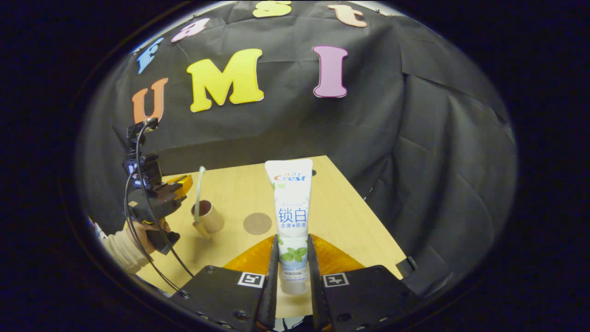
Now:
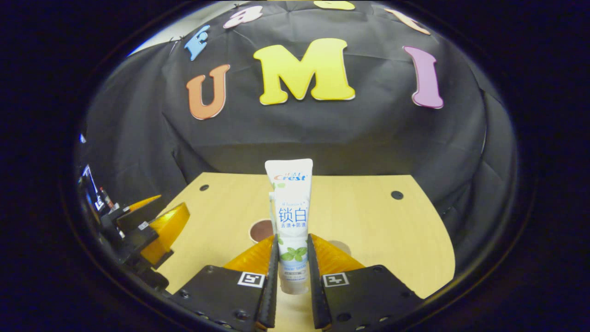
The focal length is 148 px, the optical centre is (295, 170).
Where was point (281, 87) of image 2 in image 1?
[206, 96]
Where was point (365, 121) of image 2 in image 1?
[272, 116]
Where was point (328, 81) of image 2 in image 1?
[242, 87]
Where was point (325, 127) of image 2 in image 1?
[241, 125]
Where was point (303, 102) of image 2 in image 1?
[223, 106]
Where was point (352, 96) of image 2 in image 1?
[261, 97]
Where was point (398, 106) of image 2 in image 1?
[299, 100]
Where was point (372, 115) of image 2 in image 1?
[278, 111]
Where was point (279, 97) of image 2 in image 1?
[204, 105]
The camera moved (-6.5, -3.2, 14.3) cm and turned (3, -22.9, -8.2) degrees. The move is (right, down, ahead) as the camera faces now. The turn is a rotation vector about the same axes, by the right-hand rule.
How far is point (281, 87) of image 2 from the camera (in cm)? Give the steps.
Same point in image 1: (206, 96)
Lens distortion: too large to triangulate
Depth by eye ~ 46.1 cm
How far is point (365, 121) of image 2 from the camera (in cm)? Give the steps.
Same point in image 1: (272, 116)
Lens distortion: too large to triangulate
Depth by eye ~ 44.8 cm
